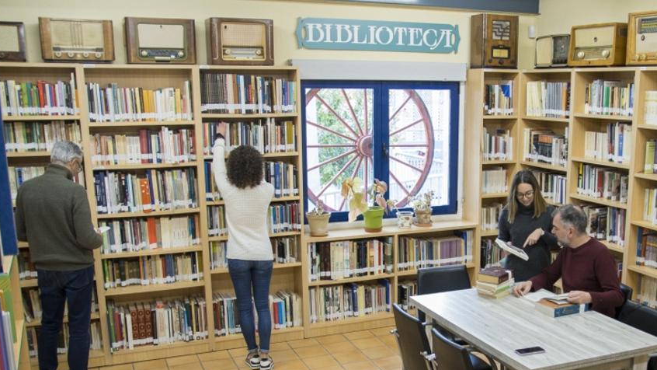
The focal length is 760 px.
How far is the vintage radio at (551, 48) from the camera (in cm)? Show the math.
Edges: (534, 49), (569, 49)
Actual size ≈ 30.2 cm
Size in pixels = 569 - 534 = 35 px
Depth = focal length × actual size / size in pixels = 760 × 30.2 / 35 = 655.8 cm
